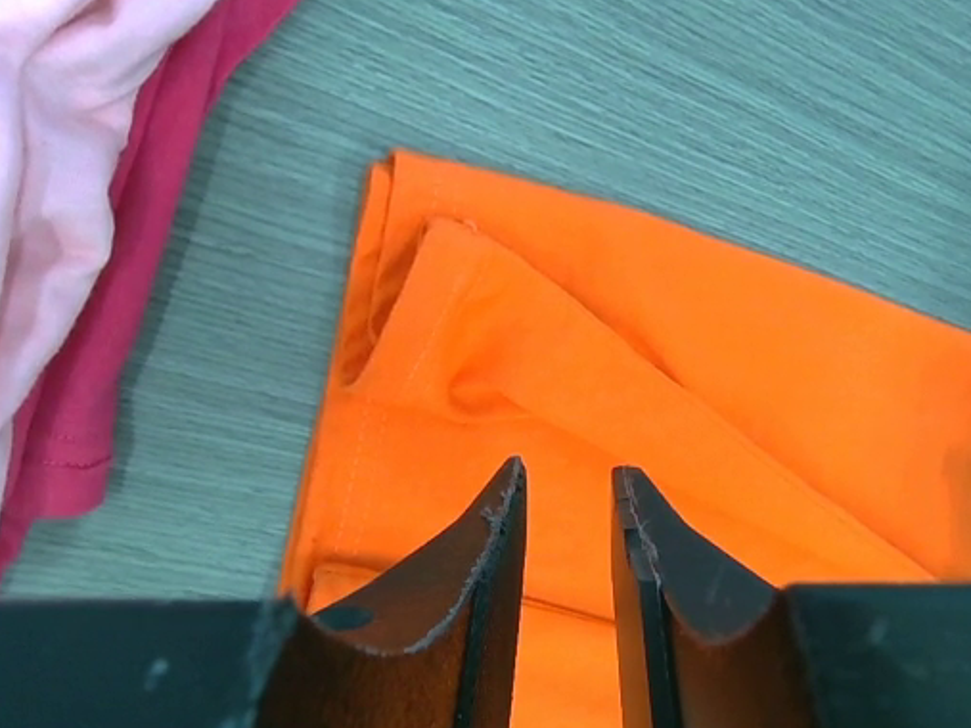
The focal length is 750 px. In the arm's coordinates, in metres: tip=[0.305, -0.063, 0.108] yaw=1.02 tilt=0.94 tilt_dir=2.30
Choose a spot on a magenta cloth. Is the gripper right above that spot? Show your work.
Magenta cloth: pixel (66, 418)
Where the gripper would land: (465, 448)
Gap right in the picture ~ -0.103 m
Gap up in the picture ~ 0.011 m
Picture right, in the arm's axes = (cos(yaw), sin(yaw)) = (cos(1.02), sin(1.02)) = (0.523, 0.852)
Picture up, in the arm's axes = (-sin(yaw), cos(yaw)) = (-0.852, 0.523)
Move = gap right * picture right + gap up * picture up = -0.103 * (0.523, 0.852) + 0.011 * (-0.852, 0.523) = (-0.063, -0.082) m
Goal = tip + move = (0.305, -0.063) + (-0.063, -0.082) = (0.242, -0.145) m
Distance to move = sqrt((-0.063)**2 + (-0.082)**2) = 0.103 m
Lined up (within 0.02 m)? 0.103 >= 0.02, so no
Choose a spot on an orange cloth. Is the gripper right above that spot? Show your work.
Orange cloth: pixel (845, 437)
Where the gripper would land: (465, 448)
Gap right in the picture ~ 0.148 m
Gap up in the picture ~ 0.000 m
Picture right, in the arm's axes = (cos(yaw), sin(yaw)) = (cos(1.02), sin(1.02)) = (0.523, 0.852)
Picture up, in the arm's axes = (-sin(yaw), cos(yaw)) = (-0.852, 0.523)
Move = gap right * picture right + gap up * picture up = 0.148 * (0.523, 0.852) + 0.000 * (-0.852, 0.523) = (0.077, 0.126) m
Goal = tip + move = (0.305, -0.063) + (0.077, 0.126) = (0.382, 0.063) m
Distance to move = sqrt(0.077**2 + 0.126**2) = 0.148 m
Lined up (within 0.02 m)? 0.148 >= 0.02, so no
